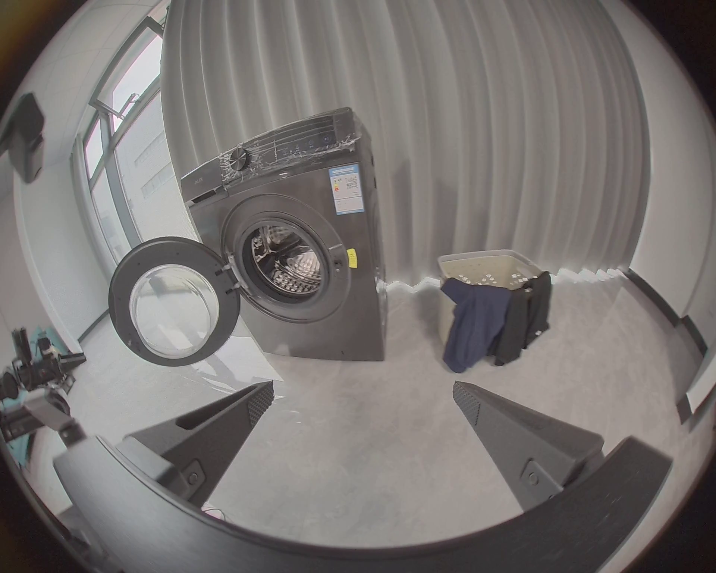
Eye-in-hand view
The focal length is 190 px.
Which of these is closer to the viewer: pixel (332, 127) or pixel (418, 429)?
Pixel (332, 127).
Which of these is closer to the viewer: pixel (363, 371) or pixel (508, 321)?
Pixel (508, 321).
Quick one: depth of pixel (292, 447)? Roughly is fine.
52 cm.
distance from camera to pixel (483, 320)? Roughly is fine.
53 cm.
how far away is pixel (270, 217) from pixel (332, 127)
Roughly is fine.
28 cm.
